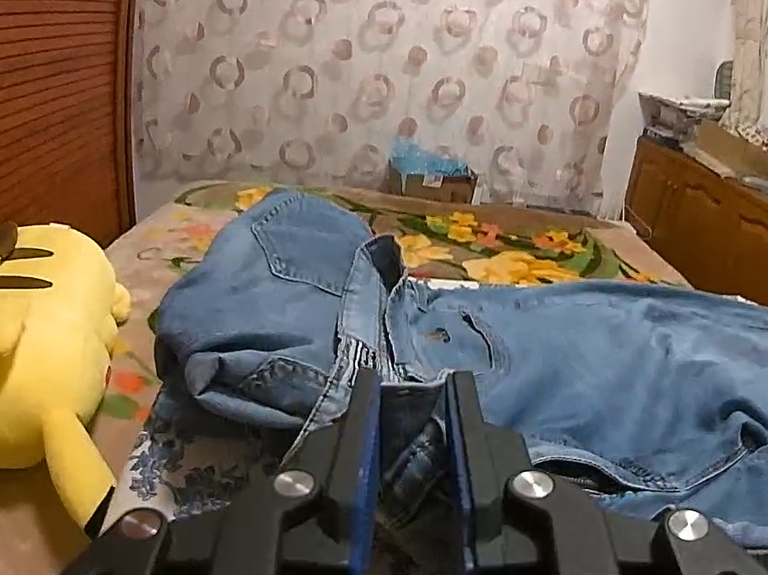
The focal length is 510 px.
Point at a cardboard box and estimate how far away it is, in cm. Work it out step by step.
Pixel: (425, 185)
Opposite edges: (388, 180), (473, 190)
Size in pixels = √((473 − 388)² + (190 − 180)²) = 86 px
Real size ≈ 35.7 cm
Distance from the camera = focal length × real size / size in pixels = 510 × 35.7 / 86 = 211.7 cm
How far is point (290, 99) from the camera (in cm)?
203.5
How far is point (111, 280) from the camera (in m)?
0.660
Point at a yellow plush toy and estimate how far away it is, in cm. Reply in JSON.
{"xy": [21, 322], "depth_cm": 40.9}
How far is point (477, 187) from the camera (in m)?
2.285
